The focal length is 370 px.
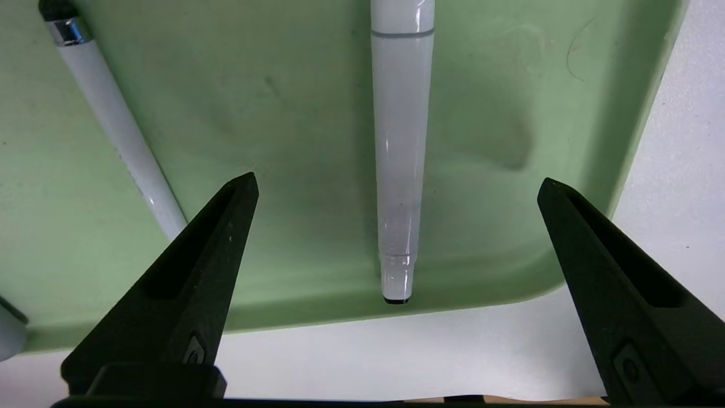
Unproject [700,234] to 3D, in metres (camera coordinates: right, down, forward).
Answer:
(0.153, 0.012, 0.167)

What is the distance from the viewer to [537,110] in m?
0.129

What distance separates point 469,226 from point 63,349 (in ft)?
0.735

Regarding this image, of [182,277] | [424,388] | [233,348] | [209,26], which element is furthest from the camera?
[424,388]

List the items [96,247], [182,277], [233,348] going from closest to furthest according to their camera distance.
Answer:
[182,277] → [96,247] → [233,348]

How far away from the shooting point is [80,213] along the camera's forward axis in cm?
15.6

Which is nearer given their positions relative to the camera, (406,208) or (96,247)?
(406,208)

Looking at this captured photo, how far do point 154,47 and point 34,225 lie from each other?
108 mm

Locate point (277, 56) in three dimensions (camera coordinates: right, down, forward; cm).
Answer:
(-2.8, -4.8, 11.7)

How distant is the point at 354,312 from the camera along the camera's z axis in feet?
0.597

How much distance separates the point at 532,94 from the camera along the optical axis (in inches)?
4.93

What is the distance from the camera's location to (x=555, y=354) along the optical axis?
23.1 cm

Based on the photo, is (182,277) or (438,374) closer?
(182,277)

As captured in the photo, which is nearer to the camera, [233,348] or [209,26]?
[209,26]

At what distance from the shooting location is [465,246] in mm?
169

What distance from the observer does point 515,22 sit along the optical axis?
0.111 metres

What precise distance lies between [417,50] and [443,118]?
0.112 feet

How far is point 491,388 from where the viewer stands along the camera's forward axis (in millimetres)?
261

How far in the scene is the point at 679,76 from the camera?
124mm

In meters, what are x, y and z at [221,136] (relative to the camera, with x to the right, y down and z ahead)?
(-0.053, -0.026, 0.135)

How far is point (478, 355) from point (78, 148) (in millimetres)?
232

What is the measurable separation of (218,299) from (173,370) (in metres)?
0.032

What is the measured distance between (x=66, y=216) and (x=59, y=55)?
0.073 meters
